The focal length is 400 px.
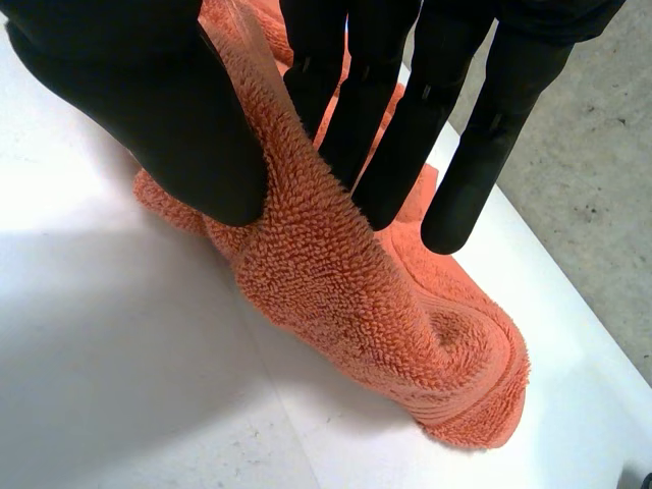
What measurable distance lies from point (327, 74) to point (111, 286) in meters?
0.100

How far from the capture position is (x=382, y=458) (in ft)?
0.516

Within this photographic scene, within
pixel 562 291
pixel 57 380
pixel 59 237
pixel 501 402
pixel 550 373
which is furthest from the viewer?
pixel 562 291

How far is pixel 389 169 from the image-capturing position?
0.132m

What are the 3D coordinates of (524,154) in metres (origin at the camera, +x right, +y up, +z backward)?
(0.296, 0.128, -0.586)

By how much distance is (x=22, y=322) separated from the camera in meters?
0.108

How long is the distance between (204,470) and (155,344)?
40mm

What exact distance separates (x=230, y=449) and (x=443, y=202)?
0.101 meters

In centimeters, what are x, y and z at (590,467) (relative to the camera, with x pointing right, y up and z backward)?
(17.6, -14.8, -26.1)

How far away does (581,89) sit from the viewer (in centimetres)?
53.5

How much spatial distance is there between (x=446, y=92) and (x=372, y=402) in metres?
0.126

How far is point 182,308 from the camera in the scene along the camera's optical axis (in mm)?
140

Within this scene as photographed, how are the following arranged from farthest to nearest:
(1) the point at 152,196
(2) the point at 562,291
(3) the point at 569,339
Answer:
1. (2) the point at 562,291
2. (3) the point at 569,339
3. (1) the point at 152,196

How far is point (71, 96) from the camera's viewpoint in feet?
0.201

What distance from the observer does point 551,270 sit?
1.706 ft

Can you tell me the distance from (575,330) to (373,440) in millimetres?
361

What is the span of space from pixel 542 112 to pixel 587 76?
6.5 centimetres

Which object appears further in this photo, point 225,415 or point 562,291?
point 562,291

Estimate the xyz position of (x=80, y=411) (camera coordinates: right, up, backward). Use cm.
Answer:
(-6.4, -4.5, -10.5)

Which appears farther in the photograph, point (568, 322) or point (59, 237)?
point (568, 322)

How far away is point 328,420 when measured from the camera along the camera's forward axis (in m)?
0.152

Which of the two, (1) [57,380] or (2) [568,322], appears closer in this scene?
(1) [57,380]

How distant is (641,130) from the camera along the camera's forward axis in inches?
19.57
